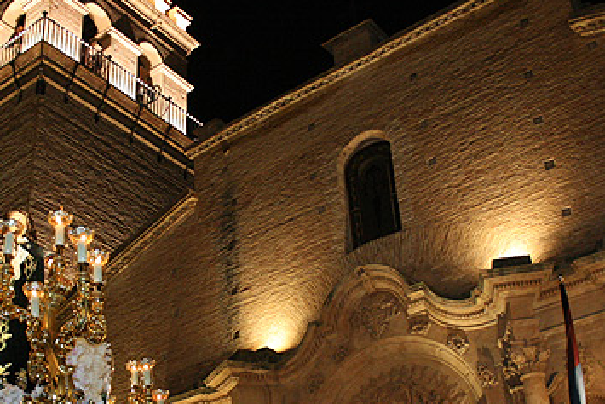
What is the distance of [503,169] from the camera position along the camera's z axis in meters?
13.2

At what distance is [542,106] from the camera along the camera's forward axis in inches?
528

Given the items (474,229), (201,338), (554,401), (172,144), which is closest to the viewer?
(554,401)

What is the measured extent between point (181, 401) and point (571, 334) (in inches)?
286

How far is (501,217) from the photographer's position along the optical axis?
504 inches

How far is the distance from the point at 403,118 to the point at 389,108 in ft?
1.34

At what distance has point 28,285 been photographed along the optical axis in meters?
7.28

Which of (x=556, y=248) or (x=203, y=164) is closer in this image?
(x=556, y=248)

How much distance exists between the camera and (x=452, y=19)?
49.8 feet

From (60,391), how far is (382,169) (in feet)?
31.1

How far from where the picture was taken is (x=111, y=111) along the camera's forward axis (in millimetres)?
22376

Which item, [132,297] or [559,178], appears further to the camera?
[132,297]

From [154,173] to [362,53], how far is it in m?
8.96

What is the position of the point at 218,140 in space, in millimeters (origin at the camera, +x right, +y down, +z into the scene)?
(-1750, -1275, 17470)

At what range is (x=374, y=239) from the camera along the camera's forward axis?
14.4 m

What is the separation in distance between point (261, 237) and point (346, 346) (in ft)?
11.6

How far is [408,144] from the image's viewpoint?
14677 millimetres

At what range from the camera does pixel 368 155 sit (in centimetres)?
1546

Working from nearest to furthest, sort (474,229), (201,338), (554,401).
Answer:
(554,401) → (474,229) → (201,338)

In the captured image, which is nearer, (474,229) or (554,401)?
(554,401)

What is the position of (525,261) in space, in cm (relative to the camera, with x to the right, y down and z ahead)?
(301, 81, 1142)

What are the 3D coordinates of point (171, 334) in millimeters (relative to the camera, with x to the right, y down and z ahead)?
(-2544, 2575, 15923)

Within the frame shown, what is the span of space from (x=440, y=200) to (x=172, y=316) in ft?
19.0
